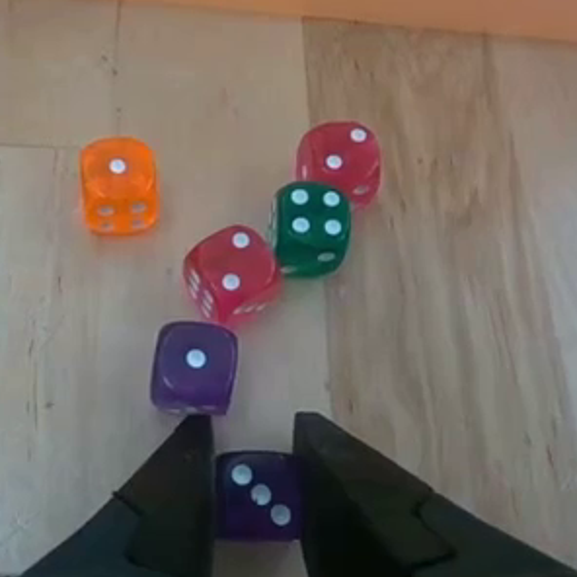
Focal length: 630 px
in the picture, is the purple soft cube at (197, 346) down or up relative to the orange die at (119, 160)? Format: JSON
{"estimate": "down"}

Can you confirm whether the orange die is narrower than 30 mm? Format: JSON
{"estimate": true}

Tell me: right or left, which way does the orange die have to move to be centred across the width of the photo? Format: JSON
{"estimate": "right"}

